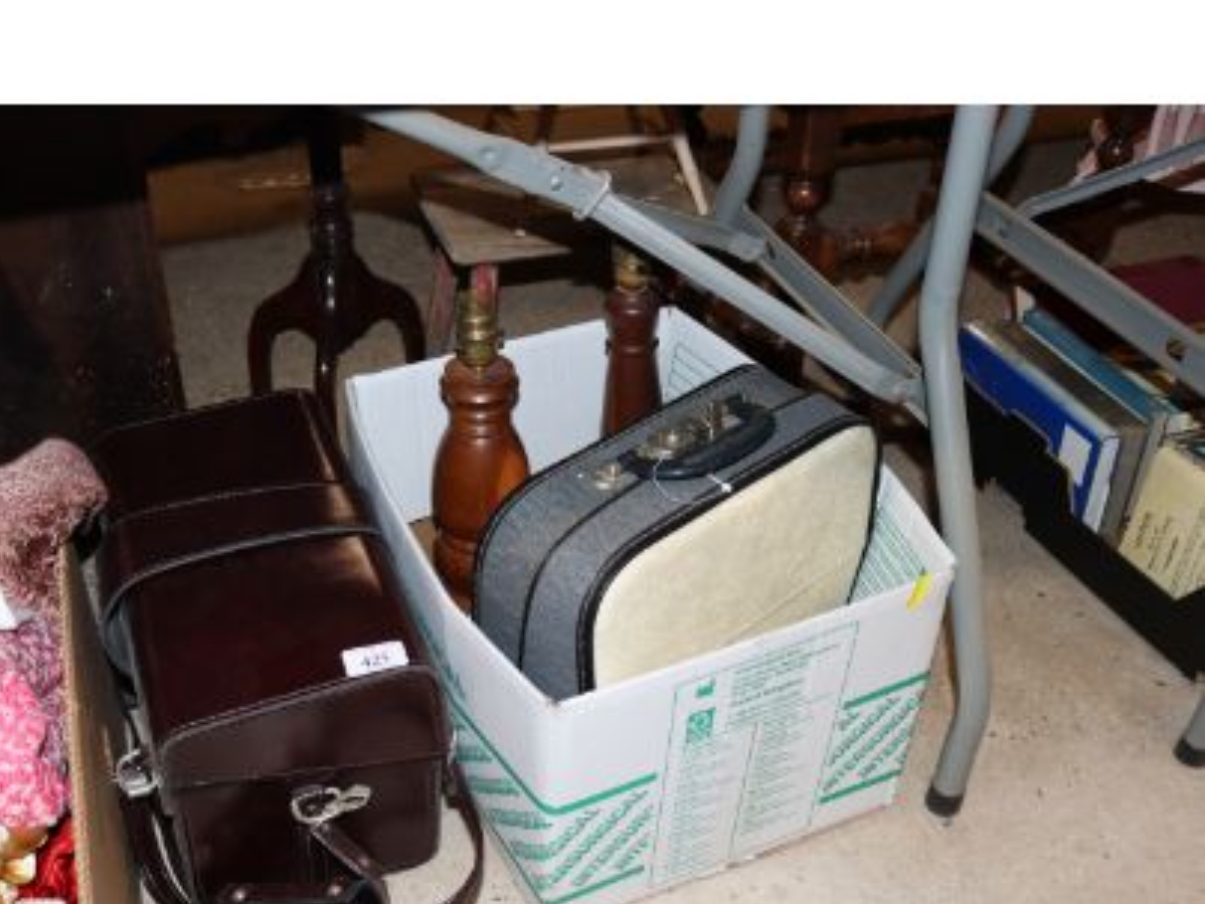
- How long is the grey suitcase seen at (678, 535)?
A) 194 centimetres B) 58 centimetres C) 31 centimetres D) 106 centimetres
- C) 31 centimetres
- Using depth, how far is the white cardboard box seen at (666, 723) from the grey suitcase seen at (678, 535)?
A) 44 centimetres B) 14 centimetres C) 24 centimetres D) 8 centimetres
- B) 14 centimetres
